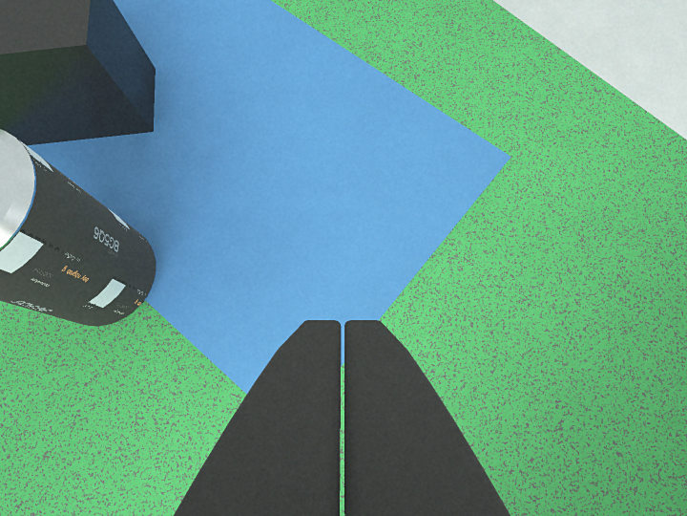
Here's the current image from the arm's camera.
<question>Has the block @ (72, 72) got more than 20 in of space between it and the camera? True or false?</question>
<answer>false</answer>
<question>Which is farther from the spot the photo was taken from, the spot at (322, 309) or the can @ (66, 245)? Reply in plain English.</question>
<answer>For the spot at (322, 309) versus the can @ (66, 245), the deeper object is the spot at (322, 309).</answer>
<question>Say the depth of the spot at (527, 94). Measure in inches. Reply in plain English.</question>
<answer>The spot at (527, 94) has a depth from the camera of 12.8 in.</answer>
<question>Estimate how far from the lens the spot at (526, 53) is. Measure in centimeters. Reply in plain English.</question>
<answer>Seen from the camera, the spot at (526, 53) lies at a depth of 33.7 cm.</answer>
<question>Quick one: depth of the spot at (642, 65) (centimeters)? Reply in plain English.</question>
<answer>The depth of the spot at (642, 65) is 115.0 cm.</answer>
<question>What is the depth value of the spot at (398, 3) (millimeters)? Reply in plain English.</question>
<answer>The distance between the lens and the spot at (398, 3) is 355 mm.</answer>
